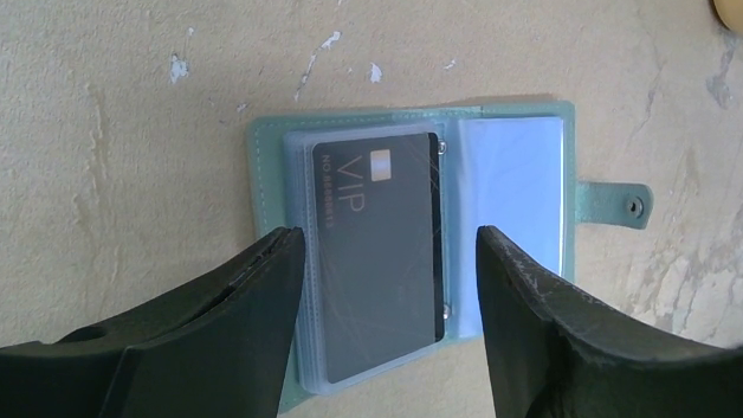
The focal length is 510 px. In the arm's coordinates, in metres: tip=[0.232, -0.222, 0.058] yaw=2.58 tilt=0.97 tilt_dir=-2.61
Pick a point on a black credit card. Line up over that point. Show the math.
Black credit card: at (374, 172)
Where the gripper would land: (337, 223)
Error right in the image ≈ 0.015 m
Error up in the image ≈ 0.018 m
Image right, in the arm's axes = (cos(yaw), sin(yaw)) = (cos(2.58), sin(2.58)) = (-0.846, 0.533)
Image up, in the arm's axes = (-sin(yaw), cos(yaw)) = (-0.533, -0.846)
Move = error right × image right + error up × image up = 0.015 × (-0.846, 0.533) + 0.018 × (-0.533, -0.846) = (-0.022, -0.007) m
New position = tip + move = (0.232, -0.222) + (-0.022, -0.007) = (0.210, -0.229) m
Distance to move = √((-0.022)² + (-0.007)²) = 0.023 m
Lined up to begin with (within 0.02 m)? 0.023 ≥ 0.02, so no
